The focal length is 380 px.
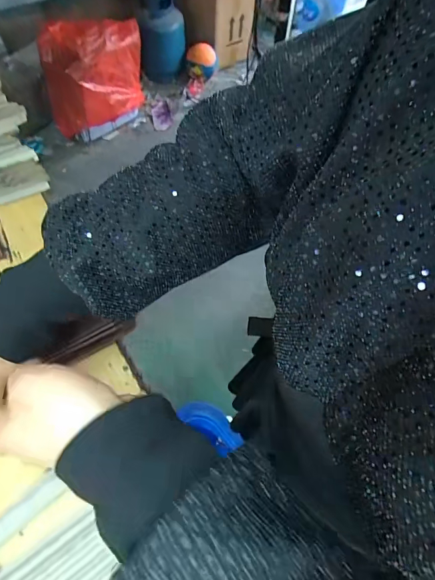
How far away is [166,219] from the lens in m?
0.270

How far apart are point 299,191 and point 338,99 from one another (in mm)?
55

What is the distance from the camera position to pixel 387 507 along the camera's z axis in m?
0.169

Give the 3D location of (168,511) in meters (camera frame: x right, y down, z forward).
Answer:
(-0.022, 0.098, 0.169)

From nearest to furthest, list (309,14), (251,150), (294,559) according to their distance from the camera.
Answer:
(294,559) < (251,150) < (309,14)

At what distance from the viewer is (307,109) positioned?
8.52 inches

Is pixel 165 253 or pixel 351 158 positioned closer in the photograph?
pixel 351 158

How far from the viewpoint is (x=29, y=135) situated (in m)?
1.665

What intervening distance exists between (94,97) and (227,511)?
1686 mm

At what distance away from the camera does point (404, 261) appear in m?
0.174

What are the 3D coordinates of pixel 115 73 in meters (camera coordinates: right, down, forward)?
(-0.409, -0.864, 1.527)

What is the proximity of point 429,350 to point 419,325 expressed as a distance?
15mm

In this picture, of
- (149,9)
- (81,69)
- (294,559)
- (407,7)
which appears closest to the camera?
(294,559)

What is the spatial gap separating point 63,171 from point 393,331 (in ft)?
5.710

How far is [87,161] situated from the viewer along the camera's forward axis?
168.0 centimetres

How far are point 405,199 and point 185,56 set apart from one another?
1897 mm

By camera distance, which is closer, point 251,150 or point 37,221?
point 251,150

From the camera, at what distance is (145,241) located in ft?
0.894

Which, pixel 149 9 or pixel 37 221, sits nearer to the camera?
pixel 37 221

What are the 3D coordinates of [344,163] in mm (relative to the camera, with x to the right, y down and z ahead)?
(67, -67, 203)

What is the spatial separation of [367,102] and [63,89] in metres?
1.612

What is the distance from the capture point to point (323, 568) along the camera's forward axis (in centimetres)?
17.1

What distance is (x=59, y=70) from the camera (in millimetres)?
1421
